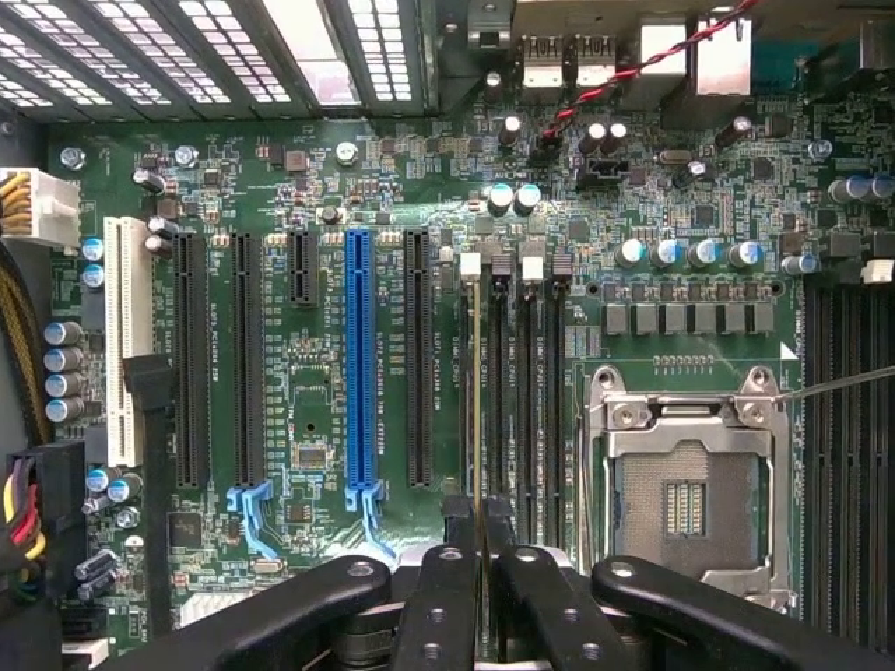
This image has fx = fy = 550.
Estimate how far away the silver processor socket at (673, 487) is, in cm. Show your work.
Real size ≈ 7.0 cm
Endpoints: (597, 487), (789, 487)
Size in pixels = 789 − 597 = 192 px
Distance = focal length × real size ÷ size in pixels = 550 × 7.0 ÷ 192 = 20.1 cm
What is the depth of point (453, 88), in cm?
19.7
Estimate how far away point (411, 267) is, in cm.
19.3
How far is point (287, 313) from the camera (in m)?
0.20
